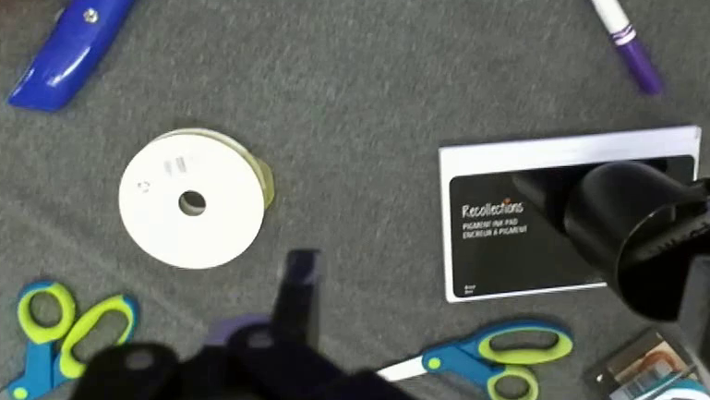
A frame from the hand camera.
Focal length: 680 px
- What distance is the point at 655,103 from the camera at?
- 49.3 cm from the camera.
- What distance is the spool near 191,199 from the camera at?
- 49.1 cm from the camera.
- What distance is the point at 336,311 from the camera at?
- 53.8 cm from the camera.
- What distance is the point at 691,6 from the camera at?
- 47.1 cm from the camera.
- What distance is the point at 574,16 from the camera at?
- 47.2 cm from the camera.
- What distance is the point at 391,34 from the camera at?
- 47.1 cm from the camera.
